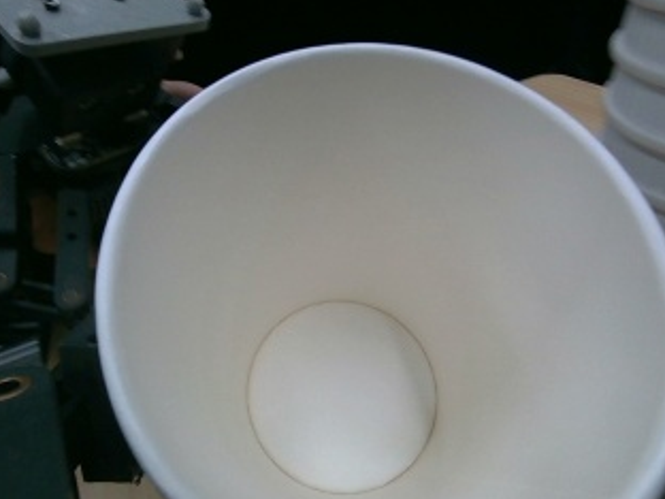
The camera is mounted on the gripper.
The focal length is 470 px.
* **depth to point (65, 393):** 6.4cm
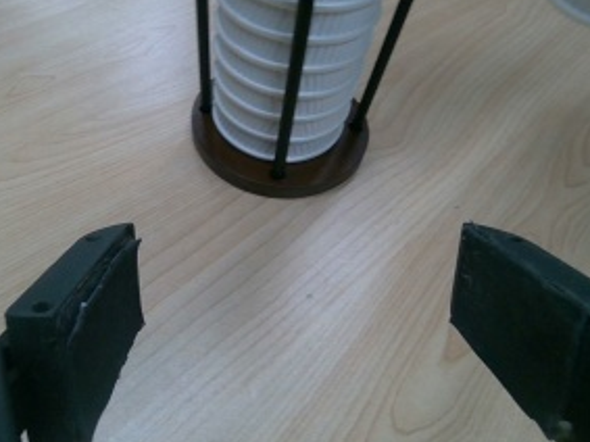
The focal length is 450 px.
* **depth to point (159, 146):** 26.0cm
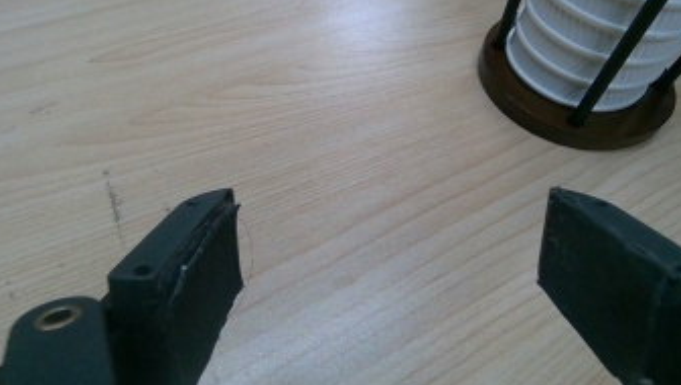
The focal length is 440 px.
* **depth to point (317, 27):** 26.9cm
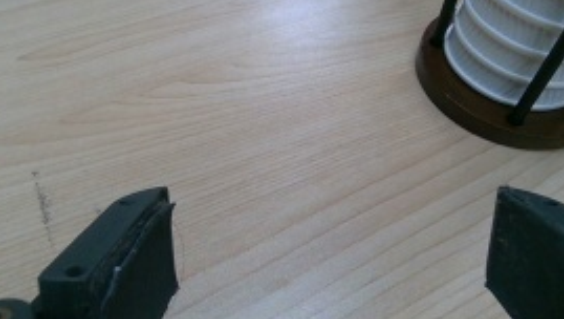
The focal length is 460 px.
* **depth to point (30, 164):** 20.6cm
